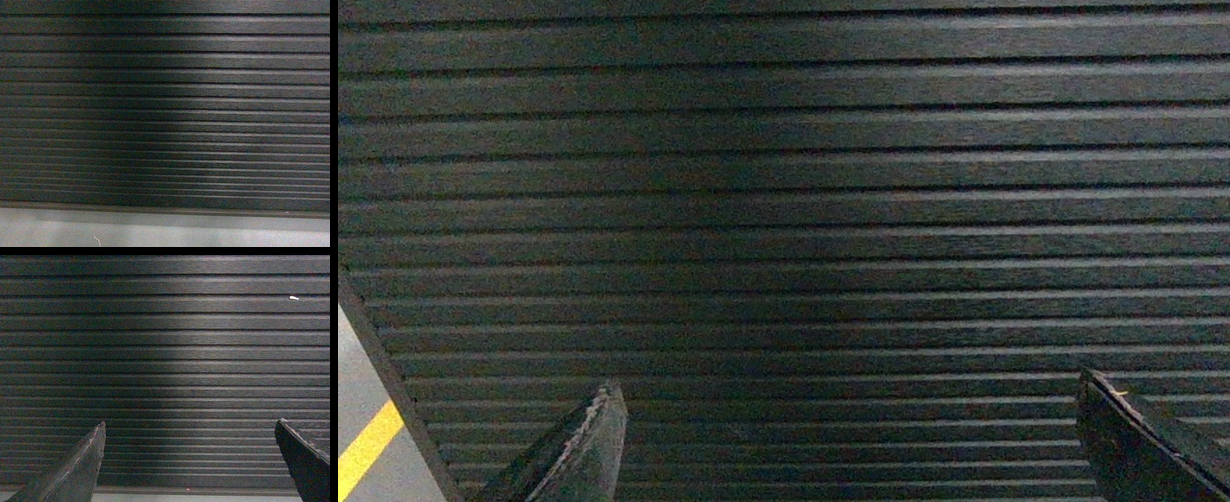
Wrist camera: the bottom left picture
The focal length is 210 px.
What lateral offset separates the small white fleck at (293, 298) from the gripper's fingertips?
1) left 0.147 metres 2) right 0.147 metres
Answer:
2)
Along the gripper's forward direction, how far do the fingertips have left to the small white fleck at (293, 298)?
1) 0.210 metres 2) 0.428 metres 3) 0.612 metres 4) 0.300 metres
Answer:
1)
